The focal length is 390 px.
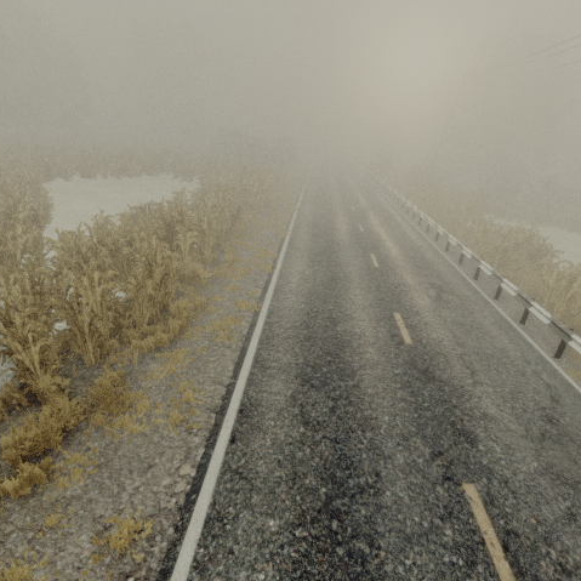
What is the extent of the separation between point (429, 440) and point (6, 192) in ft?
60.8

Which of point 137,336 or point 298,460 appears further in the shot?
point 137,336

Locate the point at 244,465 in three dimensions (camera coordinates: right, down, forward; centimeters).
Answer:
(-66, 251, 545)

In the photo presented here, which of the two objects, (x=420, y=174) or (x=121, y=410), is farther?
(x=420, y=174)

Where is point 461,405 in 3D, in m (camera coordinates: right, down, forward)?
(3.21, 2.17, 7.17)

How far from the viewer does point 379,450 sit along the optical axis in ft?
19.3

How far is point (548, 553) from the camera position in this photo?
4.58 metres

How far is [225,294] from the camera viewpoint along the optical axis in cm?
1145

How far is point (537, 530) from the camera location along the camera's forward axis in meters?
4.86

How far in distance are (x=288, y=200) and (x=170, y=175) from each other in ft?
44.9

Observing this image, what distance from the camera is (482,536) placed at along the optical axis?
15.4 feet

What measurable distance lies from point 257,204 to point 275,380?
17131mm

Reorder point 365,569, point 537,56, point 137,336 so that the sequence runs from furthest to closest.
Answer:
point 537,56, point 137,336, point 365,569

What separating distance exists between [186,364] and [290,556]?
4488mm

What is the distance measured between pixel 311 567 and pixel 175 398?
3.75m

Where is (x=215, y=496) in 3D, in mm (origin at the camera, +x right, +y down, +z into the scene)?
(-981, 2694, 4939)

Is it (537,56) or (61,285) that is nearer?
(61,285)

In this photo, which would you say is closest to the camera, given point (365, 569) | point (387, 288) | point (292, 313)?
point (365, 569)

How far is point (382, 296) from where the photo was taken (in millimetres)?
11898

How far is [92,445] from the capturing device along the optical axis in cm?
571

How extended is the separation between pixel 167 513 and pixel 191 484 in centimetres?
48

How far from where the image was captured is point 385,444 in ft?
19.7

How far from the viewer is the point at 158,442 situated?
5911 millimetres
